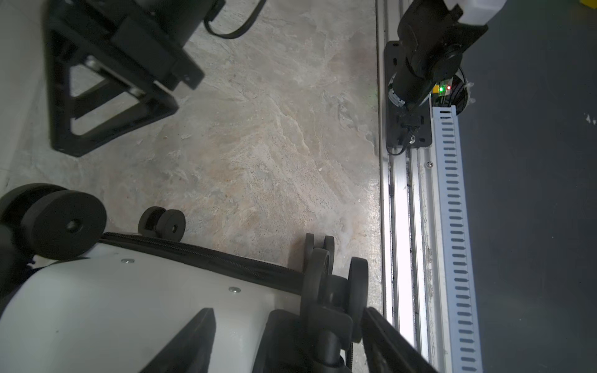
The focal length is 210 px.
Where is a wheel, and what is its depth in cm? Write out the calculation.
Position in the image: (63, 223)
Edge pixels: (50, 194), (80, 254)
Size in the image = √((80 - 50)² + (254 - 194)²) = 67 px
True size ≈ 5.9 cm
Distance from the camera = focal length × true size / size in the image = 210 × 5.9 / 67 = 18.5 cm
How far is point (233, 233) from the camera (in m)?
0.349
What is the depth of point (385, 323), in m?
0.080
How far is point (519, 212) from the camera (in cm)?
32.8
